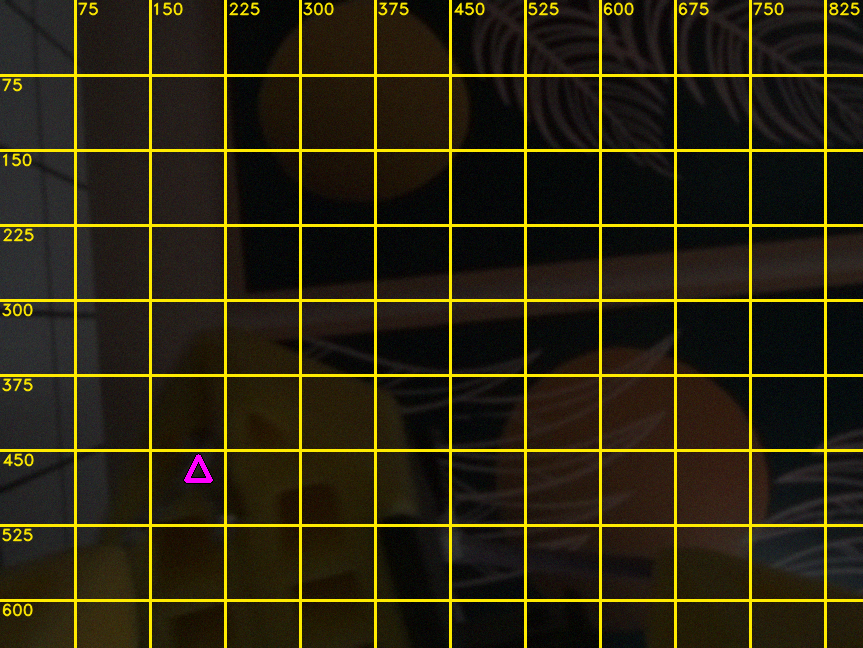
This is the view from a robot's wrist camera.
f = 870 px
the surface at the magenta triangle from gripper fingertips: 41mm
